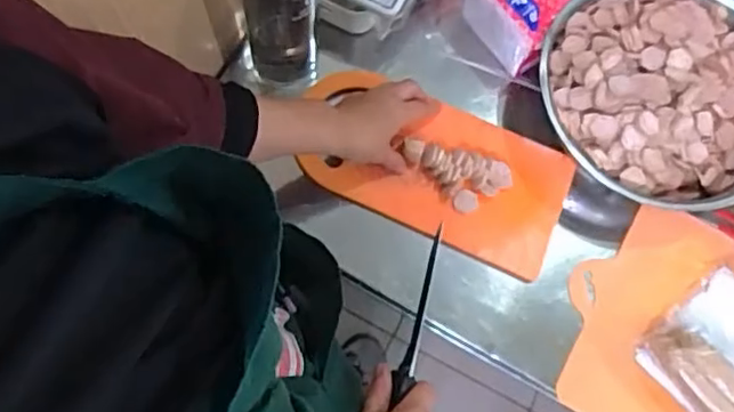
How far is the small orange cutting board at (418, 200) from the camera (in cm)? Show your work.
Edge pixels: (306, 95), (562, 205)
True span ≈ 30.0 cm
Apparent span = √((562 − 306)² + (205 − 95)²) = 279 px
Focal length ≈ 670 px
Depth = focal length × true span ÷ apparent span = 670 × 30.0 ÷ 279 = 72.0 cm
